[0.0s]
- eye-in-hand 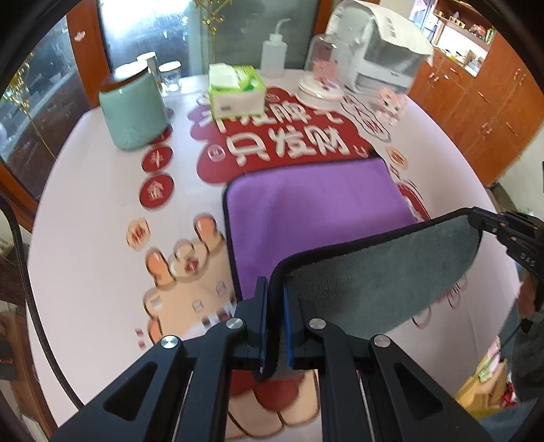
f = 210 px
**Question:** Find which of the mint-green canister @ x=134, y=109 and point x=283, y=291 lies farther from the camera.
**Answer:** the mint-green canister @ x=134, y=109

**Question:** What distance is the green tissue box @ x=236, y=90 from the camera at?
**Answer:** 29.6 centimeters

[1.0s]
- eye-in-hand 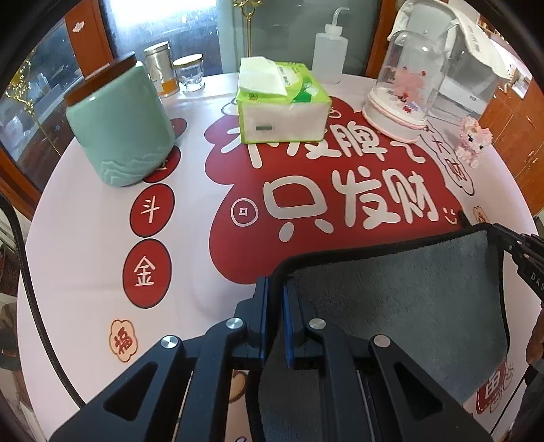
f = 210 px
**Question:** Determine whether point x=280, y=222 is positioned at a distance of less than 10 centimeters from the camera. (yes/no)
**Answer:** no

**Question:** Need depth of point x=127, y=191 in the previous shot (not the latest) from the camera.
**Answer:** 25.5 centimeters

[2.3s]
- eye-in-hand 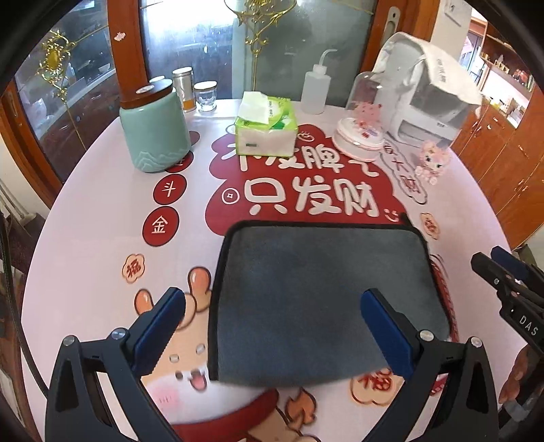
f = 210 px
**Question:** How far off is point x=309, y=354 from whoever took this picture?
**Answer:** 17.6 centimeters

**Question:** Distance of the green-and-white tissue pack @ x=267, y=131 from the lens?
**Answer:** 29.8 centimeters

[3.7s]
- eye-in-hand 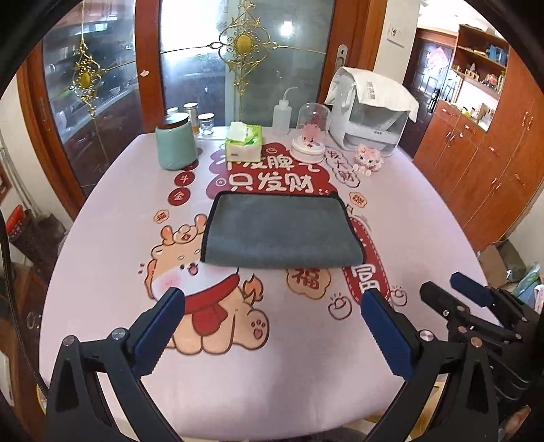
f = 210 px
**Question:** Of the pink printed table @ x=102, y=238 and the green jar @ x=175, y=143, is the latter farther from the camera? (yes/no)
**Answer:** yes

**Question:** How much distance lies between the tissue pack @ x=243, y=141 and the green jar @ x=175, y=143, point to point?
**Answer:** 17.9 centimeters

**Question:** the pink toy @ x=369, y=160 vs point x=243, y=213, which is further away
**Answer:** the pink toy @ x=369, y=160

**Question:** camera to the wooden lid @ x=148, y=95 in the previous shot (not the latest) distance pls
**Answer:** 20.7 centimeters

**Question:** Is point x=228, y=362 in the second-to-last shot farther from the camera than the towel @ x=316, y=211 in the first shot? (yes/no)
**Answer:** no

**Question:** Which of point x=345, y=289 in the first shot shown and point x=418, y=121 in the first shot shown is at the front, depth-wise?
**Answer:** point x=345, y=289 in the first shot shown

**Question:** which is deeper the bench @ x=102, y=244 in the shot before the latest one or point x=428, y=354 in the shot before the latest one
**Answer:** the bench @ x=102, y=244 in the shot before the latest one

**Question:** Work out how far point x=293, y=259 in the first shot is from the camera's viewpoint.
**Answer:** 12.3 centimeters

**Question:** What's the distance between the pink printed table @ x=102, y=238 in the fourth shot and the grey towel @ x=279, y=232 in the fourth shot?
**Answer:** 39.2 centimeters

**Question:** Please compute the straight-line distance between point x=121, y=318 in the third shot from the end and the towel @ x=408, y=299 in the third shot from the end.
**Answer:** 25.2 centimeters

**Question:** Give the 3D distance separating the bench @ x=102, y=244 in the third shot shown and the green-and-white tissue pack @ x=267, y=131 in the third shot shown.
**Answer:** 30.3 centimeters

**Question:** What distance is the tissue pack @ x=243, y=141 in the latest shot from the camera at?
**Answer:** 51.5 centimeters

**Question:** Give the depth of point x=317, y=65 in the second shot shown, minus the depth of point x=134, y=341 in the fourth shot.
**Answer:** 24.1 centimeters

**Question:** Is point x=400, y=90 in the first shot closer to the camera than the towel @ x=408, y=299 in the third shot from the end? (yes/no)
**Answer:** no

